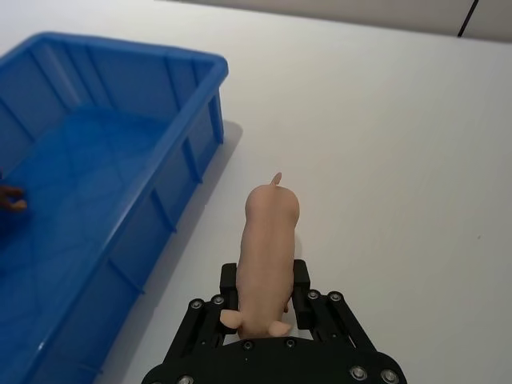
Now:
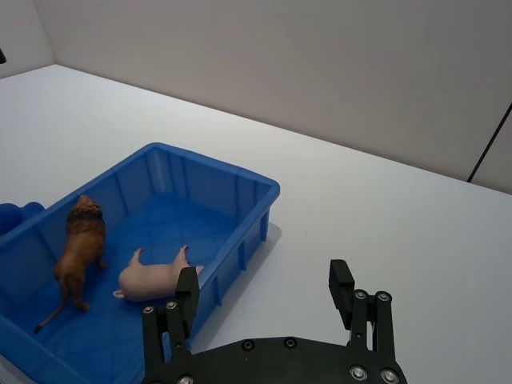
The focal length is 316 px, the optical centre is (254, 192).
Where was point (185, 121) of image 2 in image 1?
[98, 17]
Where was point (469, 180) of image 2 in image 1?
[459, 34]
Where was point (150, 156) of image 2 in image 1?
[40, 54]
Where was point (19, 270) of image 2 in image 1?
out of view
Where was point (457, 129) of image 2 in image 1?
out of view
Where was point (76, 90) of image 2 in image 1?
out of view
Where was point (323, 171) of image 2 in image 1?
[284, 51]
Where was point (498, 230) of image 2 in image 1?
[500, 86]
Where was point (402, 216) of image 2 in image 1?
[387, 88]
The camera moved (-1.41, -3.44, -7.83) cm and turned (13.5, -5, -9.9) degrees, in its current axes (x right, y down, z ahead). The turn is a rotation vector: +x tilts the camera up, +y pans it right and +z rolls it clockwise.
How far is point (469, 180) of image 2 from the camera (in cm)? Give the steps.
Match in image 1: (459, 34)
Lens distortion: small
Corrected for the turn = (459, 34) rotated by (-13.5, 5, 9.9) degrees = (501, 150)
Shift in x = 501 - 469 = 32 px
Pixels from centre = 501 - 254 = 247 px
Depth = (focal length * move right - pixels from centre * move ahead) / shift = (316 * (-1.41) - 247 * (-7.83)) / 32 = (-445.56 - (-1934.01)) / 32 = 1488.45 / 32 = 46.5 cm
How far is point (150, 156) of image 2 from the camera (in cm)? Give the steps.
Match in image 1: (40, 54)
Lens distortion: small
Corrected for the turn = (40, 54) rotated by (-13.5, 5, 9.9) degrees = (110, 112)
Shift in y = 112 - 156 = -44 px
Pixels from centre = 112 - 192 = -80 px
Depth = (focal length * move down - pixels from centre * move ahead) / shift = (316 * (-3.44) - (-80) * (-7.83)) / (-44) = (-1087.04 - 626.4) / (-44) = -1713.44 / (-44) = 38.9 cm
